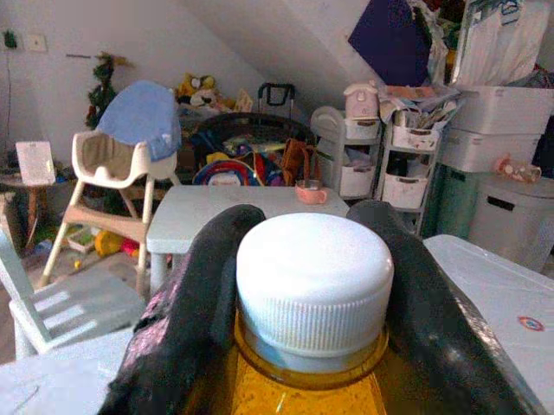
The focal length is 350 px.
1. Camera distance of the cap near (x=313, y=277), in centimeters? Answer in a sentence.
In camera coordinates, the cap near (x=313, y=277) has a depth of 5.8 centimeters.
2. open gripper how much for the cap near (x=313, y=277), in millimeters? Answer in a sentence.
Side to side, the width of the cap near (x=313, y=277) is about 27 millimeters.
